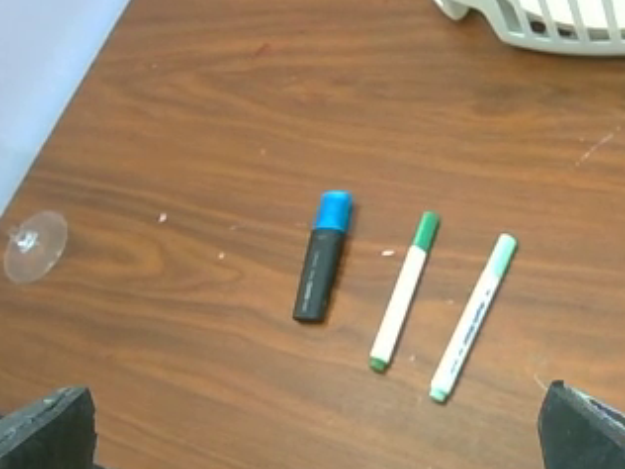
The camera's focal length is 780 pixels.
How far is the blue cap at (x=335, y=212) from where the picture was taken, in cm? 60 centimeters
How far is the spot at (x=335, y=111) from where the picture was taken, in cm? 68 centimeters
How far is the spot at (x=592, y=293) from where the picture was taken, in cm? 49 centimeters
